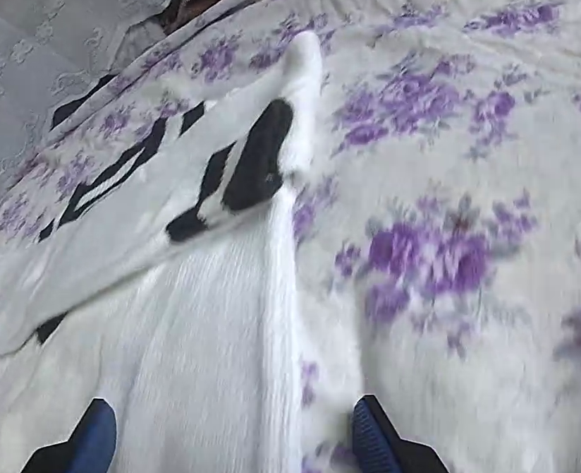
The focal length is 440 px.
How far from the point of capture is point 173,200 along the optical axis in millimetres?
243

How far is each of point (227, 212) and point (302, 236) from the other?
47 mm

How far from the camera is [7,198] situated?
62.2cm

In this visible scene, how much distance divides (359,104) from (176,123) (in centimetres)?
19.2

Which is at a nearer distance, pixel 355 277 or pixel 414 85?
pixel 355 277

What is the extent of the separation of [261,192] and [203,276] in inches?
1.72

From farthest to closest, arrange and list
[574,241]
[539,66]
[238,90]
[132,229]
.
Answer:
1. [238,90]
2. [132,229]
3. [539,66]
4. [574,241]

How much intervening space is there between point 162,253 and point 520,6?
0.809 feet

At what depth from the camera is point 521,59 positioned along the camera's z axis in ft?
0.557

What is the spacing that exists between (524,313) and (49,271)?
310 mm

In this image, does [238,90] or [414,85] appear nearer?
[414,85]

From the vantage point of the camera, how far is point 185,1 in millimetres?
592

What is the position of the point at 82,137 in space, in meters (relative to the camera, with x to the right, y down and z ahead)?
(-0.272, -0.140, 0.525)

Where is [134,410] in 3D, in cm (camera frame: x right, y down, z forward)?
(-6.0, 6.6, 15.1)

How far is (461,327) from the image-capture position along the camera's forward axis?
4.33 inches

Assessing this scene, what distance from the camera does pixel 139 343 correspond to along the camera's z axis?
17.9cm

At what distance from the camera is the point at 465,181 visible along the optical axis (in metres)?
0.144

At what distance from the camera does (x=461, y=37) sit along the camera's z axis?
0.679ft

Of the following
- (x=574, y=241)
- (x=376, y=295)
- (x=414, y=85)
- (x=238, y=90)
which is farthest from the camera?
(x=238, y=90)

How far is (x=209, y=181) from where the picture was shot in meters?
0.232

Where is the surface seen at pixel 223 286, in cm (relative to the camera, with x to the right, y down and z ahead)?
(-2.7, 2.0, 17.1)

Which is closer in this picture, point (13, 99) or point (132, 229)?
point (132, 229)

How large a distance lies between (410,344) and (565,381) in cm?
4.5
